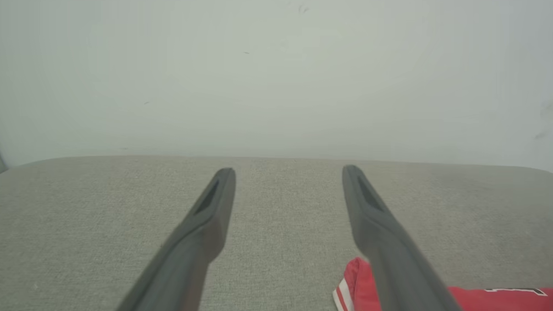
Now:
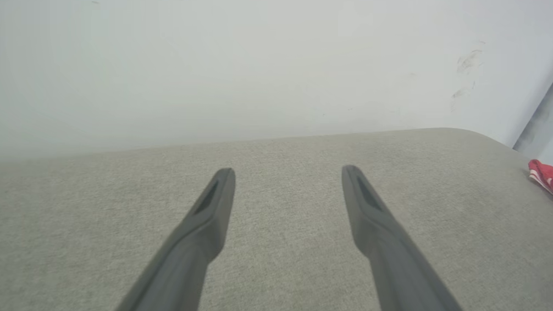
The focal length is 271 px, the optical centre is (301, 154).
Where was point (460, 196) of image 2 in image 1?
[529, 223]
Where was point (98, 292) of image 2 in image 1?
[270, 237]
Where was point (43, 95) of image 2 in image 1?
[204, 114]
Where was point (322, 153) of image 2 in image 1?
[406, 175]
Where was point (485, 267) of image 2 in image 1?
[543, 276]
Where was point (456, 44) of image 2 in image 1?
[539, 89]
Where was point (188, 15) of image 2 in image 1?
[309, 63]
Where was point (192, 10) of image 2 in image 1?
[313, 60]
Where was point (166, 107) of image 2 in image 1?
[282, 129]
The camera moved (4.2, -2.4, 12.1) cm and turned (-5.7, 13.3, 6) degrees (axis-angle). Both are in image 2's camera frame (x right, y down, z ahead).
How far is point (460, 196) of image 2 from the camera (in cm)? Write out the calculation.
Same point in image 1: (529, 223)
Lens distortion: too large to triangulate
Estimated depth ≈ 33.8 cm
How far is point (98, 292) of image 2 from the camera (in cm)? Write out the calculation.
Same point in image 1: (270, 237)
Lens distortion: too large to triangulate
Estimated depth ≈ 17.9 cm
